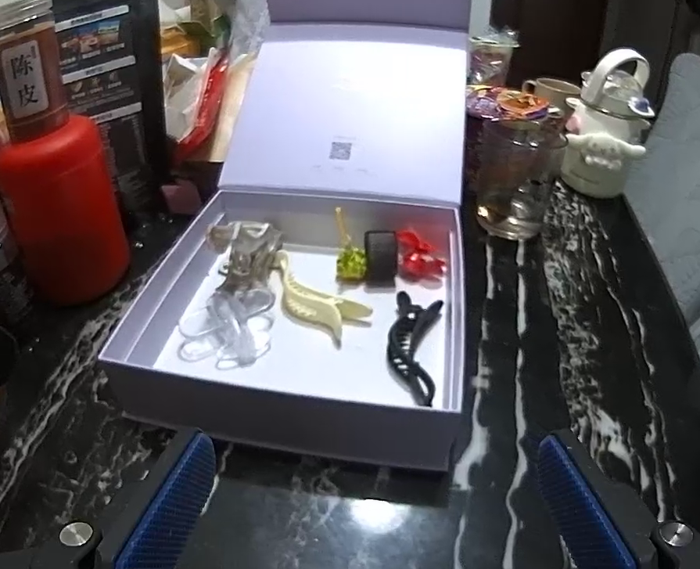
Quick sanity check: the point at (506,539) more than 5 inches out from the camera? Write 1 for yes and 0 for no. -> 1
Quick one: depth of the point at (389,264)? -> 15.5 inches.
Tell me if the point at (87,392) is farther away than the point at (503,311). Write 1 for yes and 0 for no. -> 0
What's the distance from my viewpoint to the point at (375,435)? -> 10.3 inches.
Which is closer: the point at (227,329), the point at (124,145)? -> The point at (227,329).
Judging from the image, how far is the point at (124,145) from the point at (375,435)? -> 14.5 inches.
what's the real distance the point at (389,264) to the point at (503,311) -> 4.1 inches.
